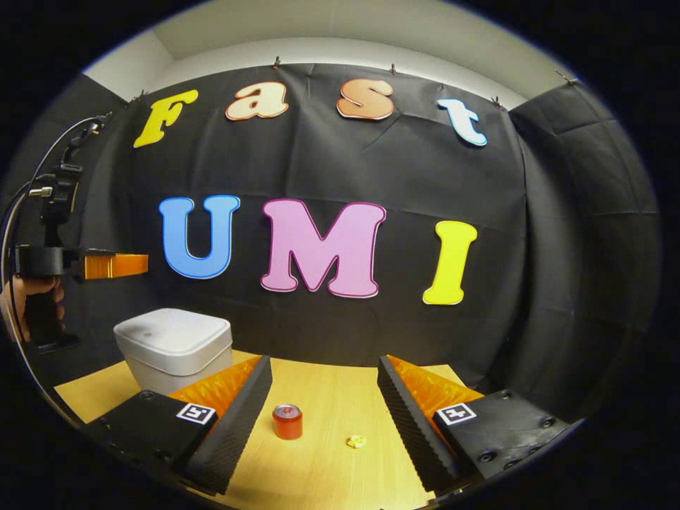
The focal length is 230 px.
What is the depth value of the orange pop can at (287, 421)? ~292 mm
Which is nearer in depth, the white garbage bin at (174, 347) or the wooden desktop at (329, 397)? the white garbage bin
Tell me if point (192, 332) is nearer to the camera than 600 mm. (yes/no) yes
how far is the orange pop can at (287, 421) from point (316, 205) in real life ~593 mm
What's the z-distance of point (224, 225) from the camera? ~603 mm
Determine whether point (368, 214) is positioned at a distance of less than 450 mm from the camera. (yes/no) no
From the camera's point of view, is point (237, 148) more than 240 mm away? (yes/no) yes
